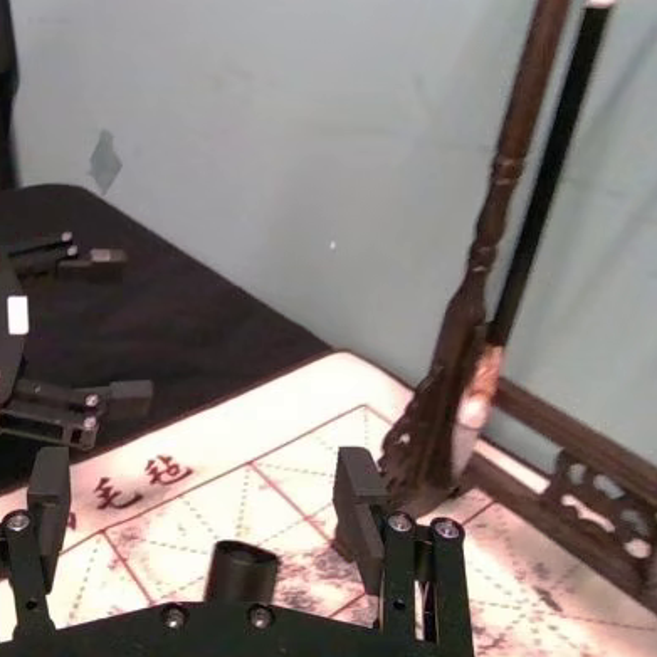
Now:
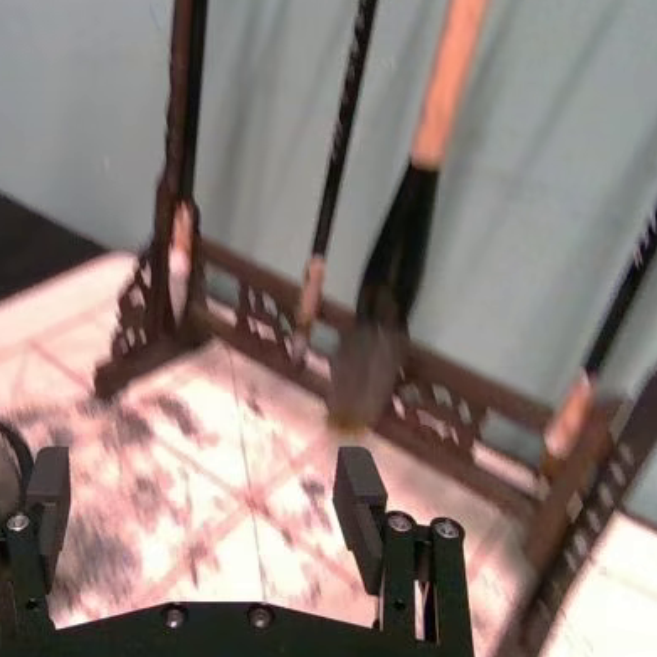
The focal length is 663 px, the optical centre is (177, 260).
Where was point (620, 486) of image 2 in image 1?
out of view
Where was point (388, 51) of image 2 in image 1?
out of view
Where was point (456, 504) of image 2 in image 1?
out of view
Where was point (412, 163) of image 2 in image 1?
out of view
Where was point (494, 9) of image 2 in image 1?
out of view
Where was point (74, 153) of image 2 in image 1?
[294, 231]
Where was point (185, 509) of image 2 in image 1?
out of view
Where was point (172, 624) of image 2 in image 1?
on the gripper
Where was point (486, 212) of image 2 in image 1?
out of view
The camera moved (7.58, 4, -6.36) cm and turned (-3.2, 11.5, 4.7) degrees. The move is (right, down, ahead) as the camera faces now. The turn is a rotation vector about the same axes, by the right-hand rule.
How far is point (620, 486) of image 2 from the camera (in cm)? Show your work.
Match in image 1: out of view, so can't triangulate
Depth by eye ≈ 24.7 cm
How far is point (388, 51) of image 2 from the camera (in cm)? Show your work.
Match in image 1: out of view, so can't triangulate
Depth by eye ≈ 38.9 cm
